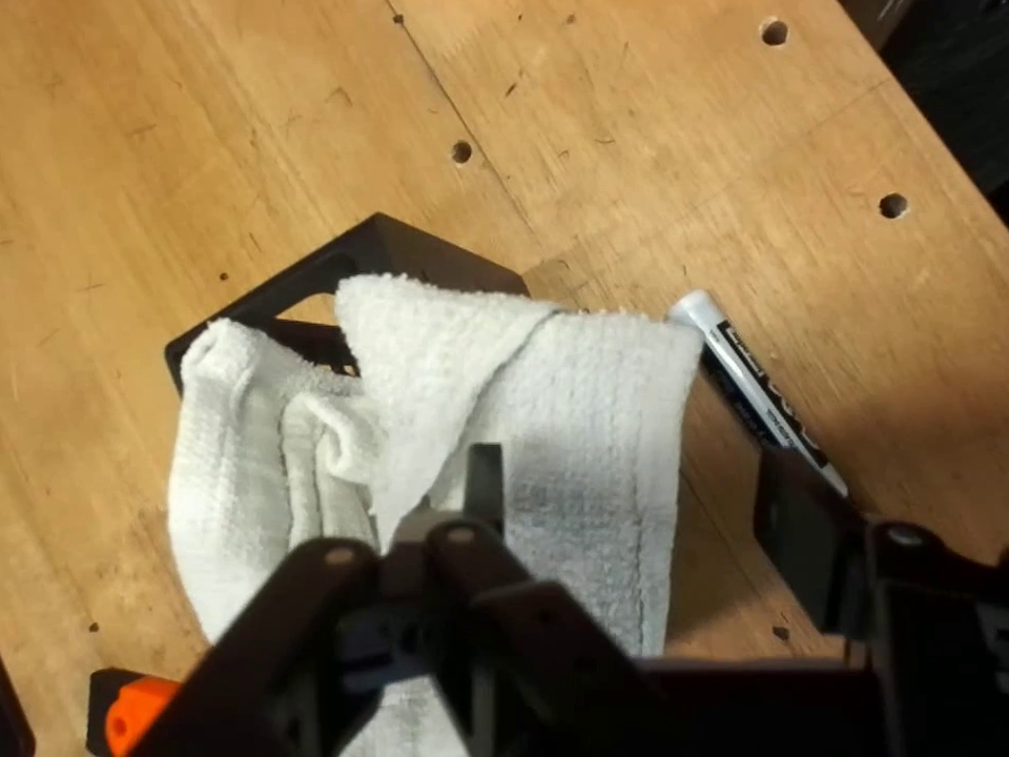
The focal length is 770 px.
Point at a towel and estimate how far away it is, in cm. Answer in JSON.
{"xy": [314, 453], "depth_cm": 23.3}
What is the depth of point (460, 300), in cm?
18.3
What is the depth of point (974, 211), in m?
0.274
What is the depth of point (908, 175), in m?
0.280
